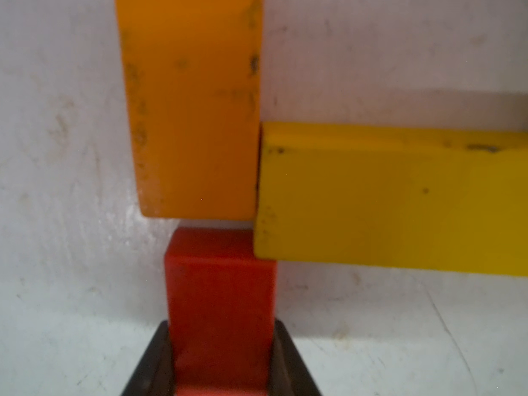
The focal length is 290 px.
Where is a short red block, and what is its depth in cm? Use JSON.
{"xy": [220, 283], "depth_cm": 7.6}
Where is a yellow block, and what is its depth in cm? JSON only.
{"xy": [527, 204], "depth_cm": 6.2}
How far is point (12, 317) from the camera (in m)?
0.104
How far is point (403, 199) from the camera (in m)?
0.064
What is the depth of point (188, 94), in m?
0.060
